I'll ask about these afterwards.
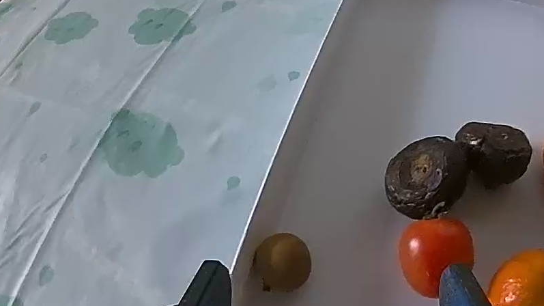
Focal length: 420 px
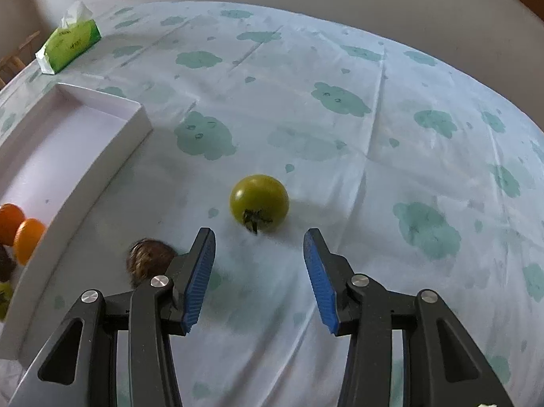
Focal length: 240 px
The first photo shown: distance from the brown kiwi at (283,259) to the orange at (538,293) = 10.4 cm
